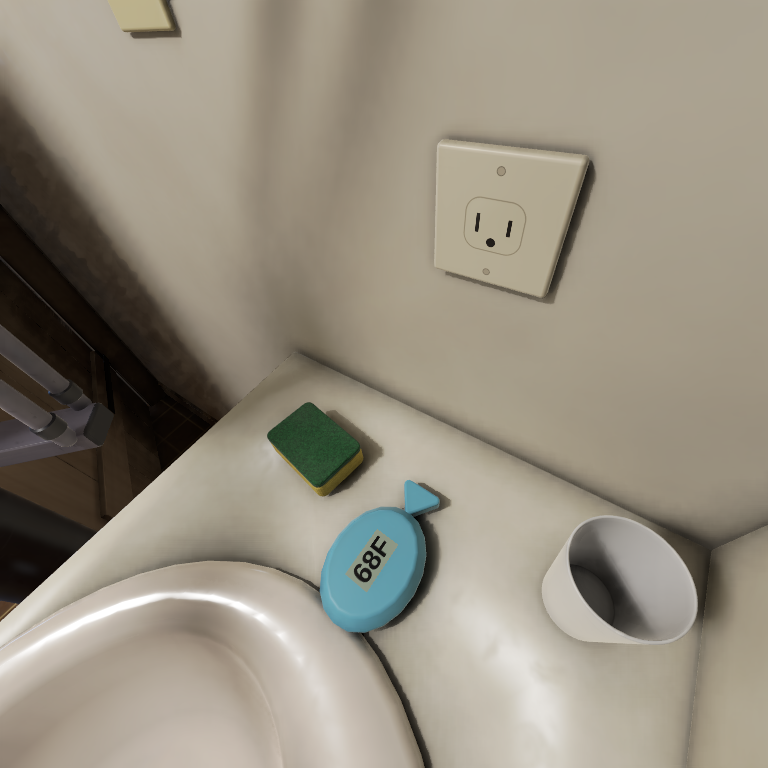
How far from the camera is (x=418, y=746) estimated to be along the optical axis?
0.841 feet

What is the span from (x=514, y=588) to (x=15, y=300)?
135.6 centimetres

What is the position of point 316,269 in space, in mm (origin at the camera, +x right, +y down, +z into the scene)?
(-70, -119, 370)

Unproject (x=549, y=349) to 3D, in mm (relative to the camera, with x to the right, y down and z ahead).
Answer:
(127, -26, 273)

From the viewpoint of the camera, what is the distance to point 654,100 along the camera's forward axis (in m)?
0.15

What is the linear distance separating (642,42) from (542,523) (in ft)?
1.13

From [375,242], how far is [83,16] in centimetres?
32.7

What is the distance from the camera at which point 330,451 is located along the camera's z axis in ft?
1.25

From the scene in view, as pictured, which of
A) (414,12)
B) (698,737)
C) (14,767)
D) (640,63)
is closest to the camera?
(640,63)

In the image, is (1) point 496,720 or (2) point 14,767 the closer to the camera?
(1) point 496,720

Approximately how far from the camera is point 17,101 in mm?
495

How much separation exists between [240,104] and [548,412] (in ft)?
1.18

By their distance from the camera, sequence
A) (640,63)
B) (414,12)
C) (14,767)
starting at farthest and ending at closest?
(14,767) > (414,12) > (640,63)

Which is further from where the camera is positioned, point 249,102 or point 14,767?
point 14,767

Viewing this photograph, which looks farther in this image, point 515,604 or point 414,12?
point 515,604

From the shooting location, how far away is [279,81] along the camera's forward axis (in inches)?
9.78

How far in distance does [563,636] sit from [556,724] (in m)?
0.06

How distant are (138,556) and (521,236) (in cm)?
44.7

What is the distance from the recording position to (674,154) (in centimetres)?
16.2

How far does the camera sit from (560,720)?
0.848ft

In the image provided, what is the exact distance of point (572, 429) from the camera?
31.8 centimetres

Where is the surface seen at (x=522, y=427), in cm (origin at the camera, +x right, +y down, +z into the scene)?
(13.8, 4.3, 35.6)

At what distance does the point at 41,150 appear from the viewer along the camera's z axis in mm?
563
